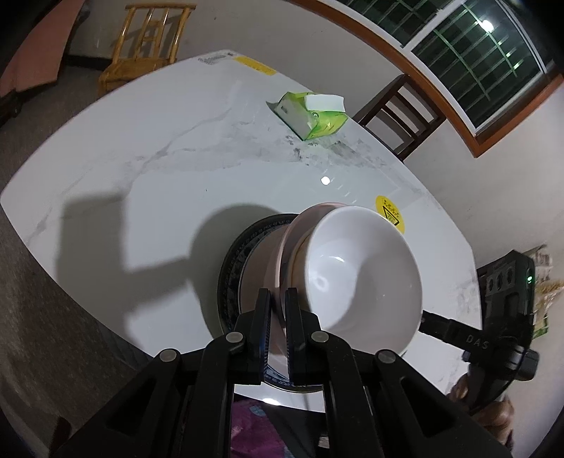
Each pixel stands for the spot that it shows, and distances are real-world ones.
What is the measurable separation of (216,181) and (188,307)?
0.16m

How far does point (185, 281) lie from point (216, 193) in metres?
0.11

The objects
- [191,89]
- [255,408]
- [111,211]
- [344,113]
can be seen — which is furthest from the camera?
[344,113]

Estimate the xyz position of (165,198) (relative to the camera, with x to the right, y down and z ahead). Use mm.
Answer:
(-133, -47, 220)

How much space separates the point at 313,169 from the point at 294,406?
1.158ft

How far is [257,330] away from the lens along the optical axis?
0.08m

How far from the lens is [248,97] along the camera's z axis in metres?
0.38

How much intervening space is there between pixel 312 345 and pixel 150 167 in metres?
0.27

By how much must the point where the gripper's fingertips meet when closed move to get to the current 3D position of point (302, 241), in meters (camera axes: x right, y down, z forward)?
(0.014, -0.033, 0.009)

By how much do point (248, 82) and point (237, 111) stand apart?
0.501 feet

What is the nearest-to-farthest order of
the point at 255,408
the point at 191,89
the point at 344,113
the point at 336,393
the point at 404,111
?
the point at 336,393 < the point at 255,408 < the point at 191,89 < the point at 344,113 < the point at 404,111

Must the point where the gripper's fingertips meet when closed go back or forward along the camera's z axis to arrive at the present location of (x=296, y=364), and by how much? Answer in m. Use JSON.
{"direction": "back", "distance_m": 0.062}

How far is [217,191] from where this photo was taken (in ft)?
0.84

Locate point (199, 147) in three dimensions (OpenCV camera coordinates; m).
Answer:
(-0.116, -0.131, 0.273)

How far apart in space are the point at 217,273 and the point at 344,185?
0.931ft

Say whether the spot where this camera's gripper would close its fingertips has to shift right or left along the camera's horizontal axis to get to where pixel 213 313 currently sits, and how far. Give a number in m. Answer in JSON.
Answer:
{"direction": "left", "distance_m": 0.067}

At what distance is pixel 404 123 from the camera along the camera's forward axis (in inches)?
36.22

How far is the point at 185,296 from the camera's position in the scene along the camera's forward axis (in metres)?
0.19

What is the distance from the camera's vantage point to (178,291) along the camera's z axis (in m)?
0.19

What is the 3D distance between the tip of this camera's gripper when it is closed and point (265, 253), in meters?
0.07

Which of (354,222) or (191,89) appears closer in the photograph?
(354,222)

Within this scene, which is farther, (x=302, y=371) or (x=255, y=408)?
(x=255, y=408)

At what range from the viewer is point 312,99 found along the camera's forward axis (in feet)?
1.10

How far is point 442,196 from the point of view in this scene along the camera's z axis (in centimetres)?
121.2

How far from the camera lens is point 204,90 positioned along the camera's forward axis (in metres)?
0.34

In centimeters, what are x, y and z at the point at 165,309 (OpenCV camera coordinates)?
(-10.9, 6.6, 17.6)

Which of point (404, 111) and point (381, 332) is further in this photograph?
point (404, 111)
